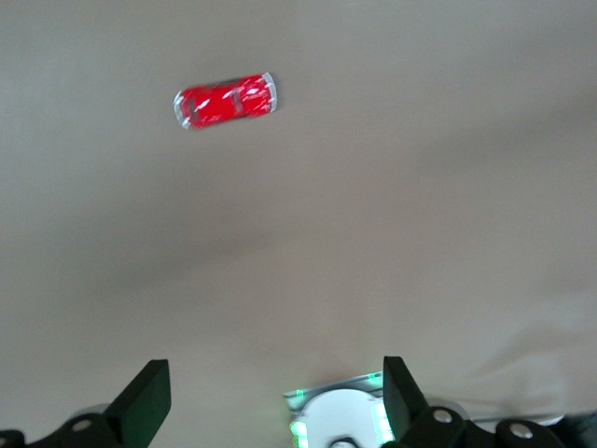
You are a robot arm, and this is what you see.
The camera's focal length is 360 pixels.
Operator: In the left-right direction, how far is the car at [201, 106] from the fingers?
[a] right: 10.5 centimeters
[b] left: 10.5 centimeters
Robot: b
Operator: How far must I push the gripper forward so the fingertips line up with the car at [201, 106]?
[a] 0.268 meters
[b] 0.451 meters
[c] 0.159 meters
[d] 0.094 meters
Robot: a
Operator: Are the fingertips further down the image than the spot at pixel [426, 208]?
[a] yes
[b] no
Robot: a
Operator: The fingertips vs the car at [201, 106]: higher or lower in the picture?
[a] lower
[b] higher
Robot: a
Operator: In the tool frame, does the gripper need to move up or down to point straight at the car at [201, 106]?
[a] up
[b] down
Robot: a
